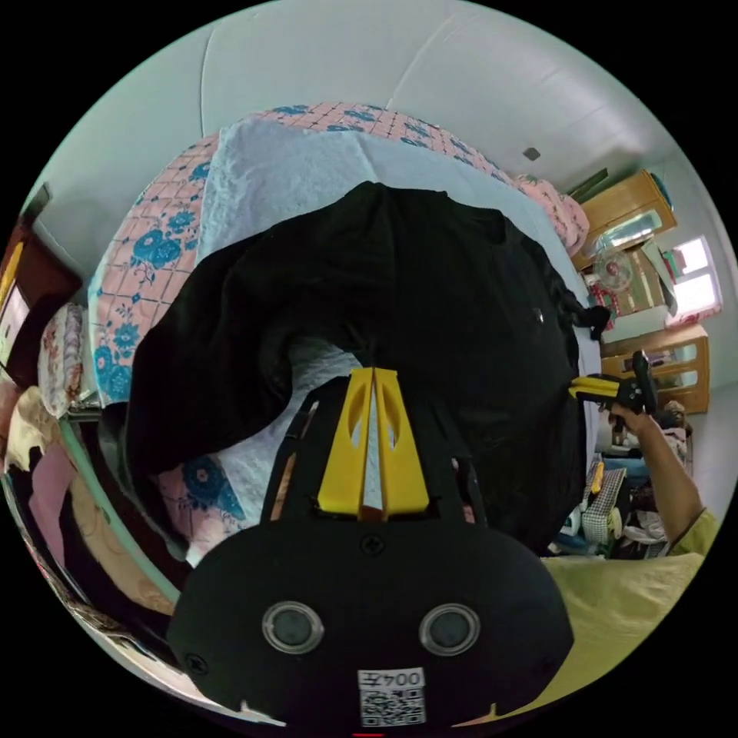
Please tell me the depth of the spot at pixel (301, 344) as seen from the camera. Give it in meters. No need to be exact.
Maybe 0.28 m.

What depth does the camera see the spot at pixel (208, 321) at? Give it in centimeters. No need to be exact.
The depth is 21 cm.

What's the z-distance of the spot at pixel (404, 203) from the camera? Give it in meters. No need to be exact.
Approximately 0.36 m.

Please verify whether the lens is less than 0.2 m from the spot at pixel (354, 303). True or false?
False

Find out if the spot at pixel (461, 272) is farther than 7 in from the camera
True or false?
True

